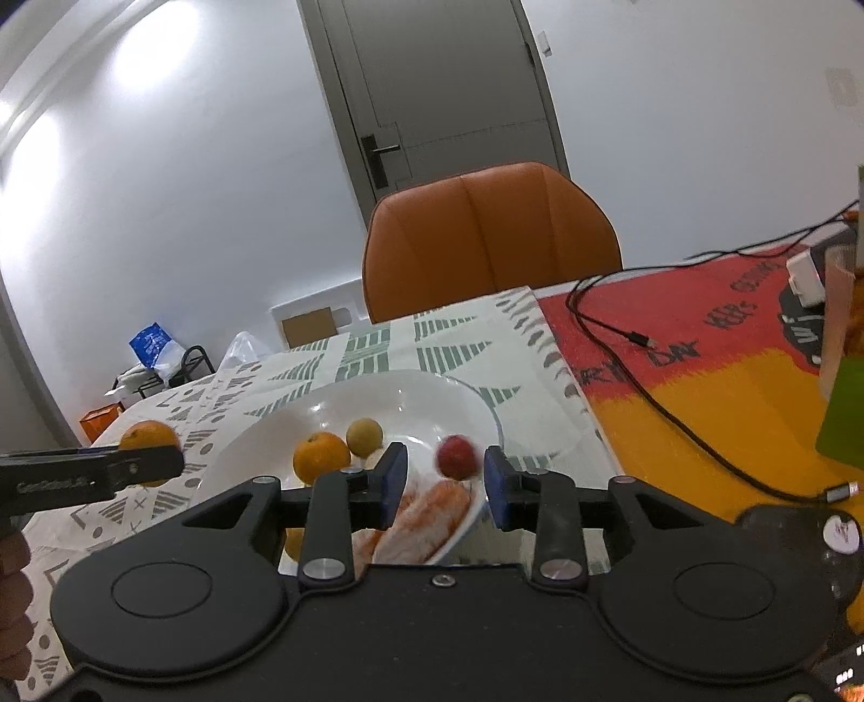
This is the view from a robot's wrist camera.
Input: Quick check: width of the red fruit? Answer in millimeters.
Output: 21 millimeters
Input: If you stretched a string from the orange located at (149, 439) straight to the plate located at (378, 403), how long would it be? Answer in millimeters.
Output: 165 millimeters
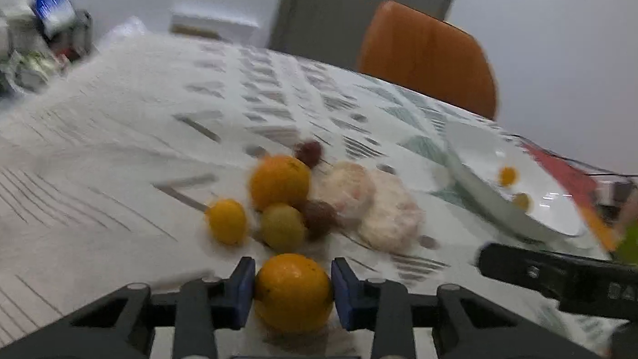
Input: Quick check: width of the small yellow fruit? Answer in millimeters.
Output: 23 millimeters
